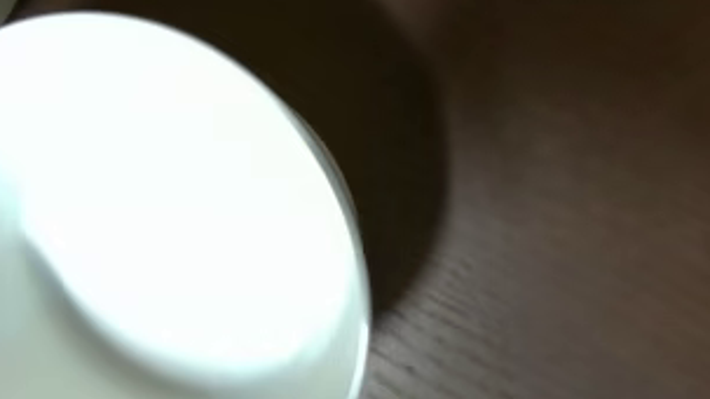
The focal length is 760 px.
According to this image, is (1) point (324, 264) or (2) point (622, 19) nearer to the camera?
(2) point (622, 19)

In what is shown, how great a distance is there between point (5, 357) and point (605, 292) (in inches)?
6.13

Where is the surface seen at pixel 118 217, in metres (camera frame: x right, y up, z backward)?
(-0.065, -0.005, -0.211)

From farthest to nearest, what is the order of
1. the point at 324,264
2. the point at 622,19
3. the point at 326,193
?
the point at 324,264 → the point at 622,19 → the point at 326,193

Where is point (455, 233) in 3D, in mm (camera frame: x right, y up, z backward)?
(26, -9, -194)

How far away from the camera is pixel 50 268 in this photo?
0.709 feet

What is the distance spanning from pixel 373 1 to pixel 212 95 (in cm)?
4.6

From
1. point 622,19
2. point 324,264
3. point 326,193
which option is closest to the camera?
point 326,193

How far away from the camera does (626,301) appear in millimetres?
188

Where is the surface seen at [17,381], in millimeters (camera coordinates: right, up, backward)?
(-88, -48, -199)

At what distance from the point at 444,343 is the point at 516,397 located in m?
0.024

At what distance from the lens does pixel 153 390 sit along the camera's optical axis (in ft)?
0.700

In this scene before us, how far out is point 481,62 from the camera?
0.185 m

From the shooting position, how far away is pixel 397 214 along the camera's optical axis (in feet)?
0.644

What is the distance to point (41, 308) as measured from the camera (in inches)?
8.39

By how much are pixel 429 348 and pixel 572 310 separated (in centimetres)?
3.8

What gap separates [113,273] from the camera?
214 mm

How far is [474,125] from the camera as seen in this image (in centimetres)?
18.8

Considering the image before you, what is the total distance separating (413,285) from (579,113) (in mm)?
60

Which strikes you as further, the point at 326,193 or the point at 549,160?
the point at 549,160

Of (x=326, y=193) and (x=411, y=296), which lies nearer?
(x=326, y=193)

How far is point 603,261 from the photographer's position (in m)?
0.187
